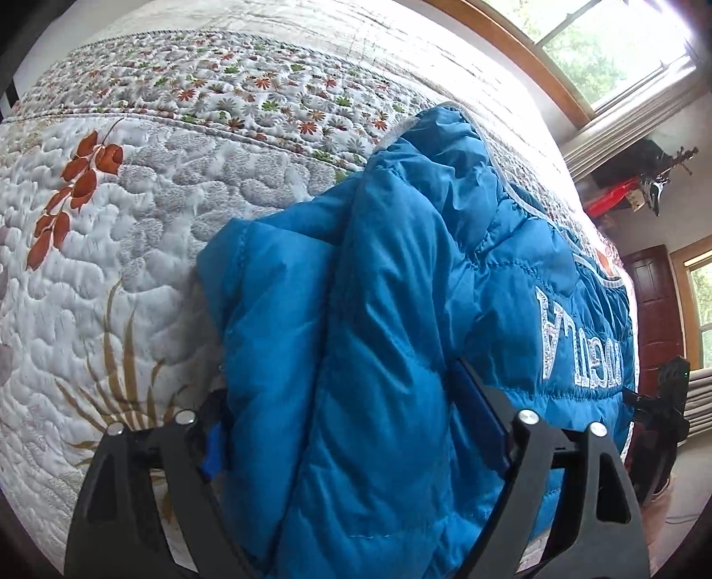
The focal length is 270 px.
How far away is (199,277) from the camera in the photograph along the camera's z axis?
116 millimetres

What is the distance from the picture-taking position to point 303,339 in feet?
0.281

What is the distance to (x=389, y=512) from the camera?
0.217 ft

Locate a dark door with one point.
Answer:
(654, 311)

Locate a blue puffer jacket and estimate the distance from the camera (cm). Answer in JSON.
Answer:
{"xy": [400, 311], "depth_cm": 8.5}

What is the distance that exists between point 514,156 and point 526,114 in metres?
0.333

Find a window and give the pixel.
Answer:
(623,48)

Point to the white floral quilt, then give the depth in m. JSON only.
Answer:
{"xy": [133, 249], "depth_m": 0.103}

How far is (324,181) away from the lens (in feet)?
0.515

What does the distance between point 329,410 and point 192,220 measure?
0.115 meters

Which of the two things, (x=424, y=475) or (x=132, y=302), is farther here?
(x=132, y=302)

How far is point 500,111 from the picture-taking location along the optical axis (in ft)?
1.142

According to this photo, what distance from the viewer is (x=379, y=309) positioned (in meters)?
0.082

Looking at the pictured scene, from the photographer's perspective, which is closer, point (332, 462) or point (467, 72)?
point (332, 462)

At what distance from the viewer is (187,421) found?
6.7cm

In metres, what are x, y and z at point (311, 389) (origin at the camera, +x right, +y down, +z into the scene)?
(-0.015, 0.031, 0.083)

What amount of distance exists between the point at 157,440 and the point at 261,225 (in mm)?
85

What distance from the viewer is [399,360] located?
80 millimetres

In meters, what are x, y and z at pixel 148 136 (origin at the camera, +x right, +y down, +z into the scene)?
(-0.134, -0.100, 0.115)

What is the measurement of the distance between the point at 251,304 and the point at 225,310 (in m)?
0.017
